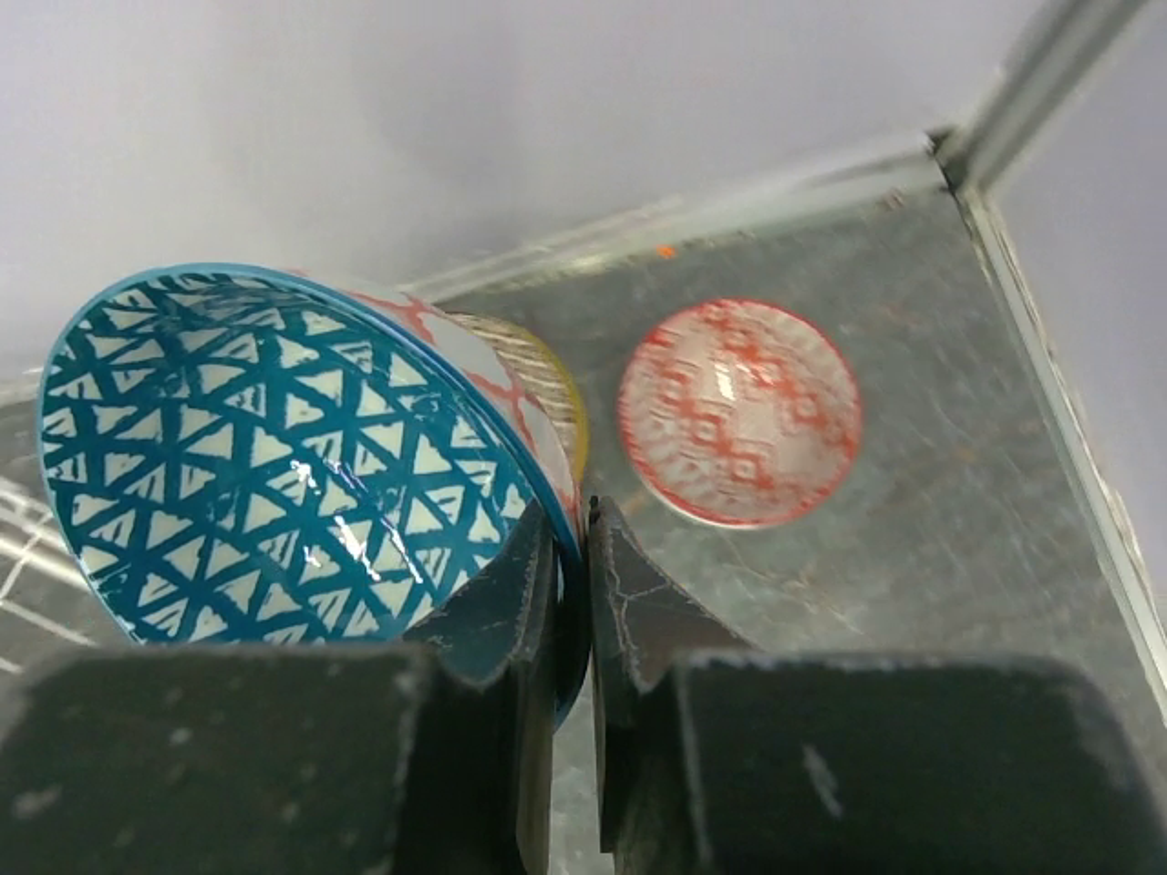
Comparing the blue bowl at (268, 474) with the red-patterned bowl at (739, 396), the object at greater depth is the red-patterned bowl.
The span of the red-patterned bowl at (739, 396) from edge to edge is 12.2 centimeters.
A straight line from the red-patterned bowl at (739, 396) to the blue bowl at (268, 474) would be 28.7 centimeters long.
